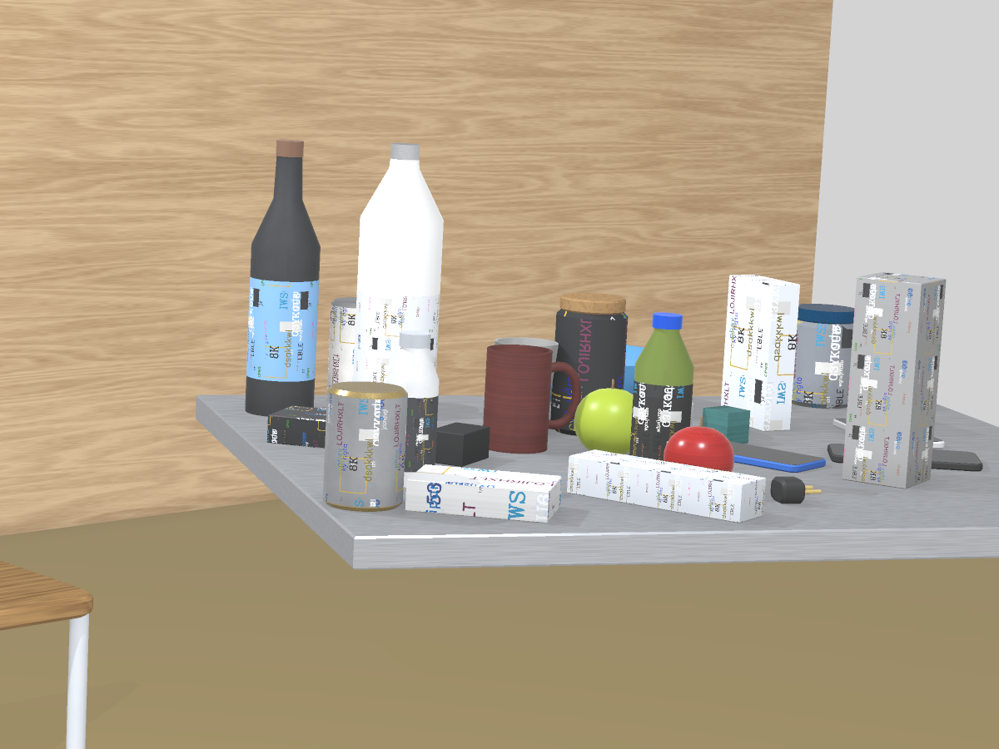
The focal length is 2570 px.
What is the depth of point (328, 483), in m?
2.36
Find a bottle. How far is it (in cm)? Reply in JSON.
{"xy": [661, 389], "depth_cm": 254.0}
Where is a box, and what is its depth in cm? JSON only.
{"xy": [893, 379], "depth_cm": 259.1}
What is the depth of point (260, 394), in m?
2.82
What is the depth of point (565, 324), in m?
2.79
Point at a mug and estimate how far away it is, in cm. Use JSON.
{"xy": [523, 397], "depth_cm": 267.1}
